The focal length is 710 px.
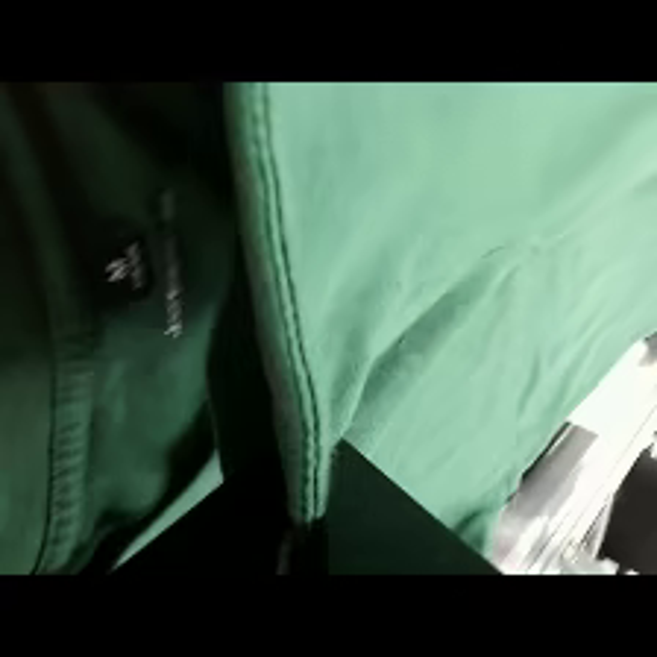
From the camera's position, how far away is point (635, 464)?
79.0cm

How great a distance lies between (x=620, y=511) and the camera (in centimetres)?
78.6

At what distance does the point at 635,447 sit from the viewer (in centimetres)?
80.7

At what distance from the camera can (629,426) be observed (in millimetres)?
775

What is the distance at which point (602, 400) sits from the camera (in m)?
0.661

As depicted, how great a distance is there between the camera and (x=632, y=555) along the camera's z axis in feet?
2.621

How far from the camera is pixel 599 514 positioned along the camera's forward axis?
2.492 feet
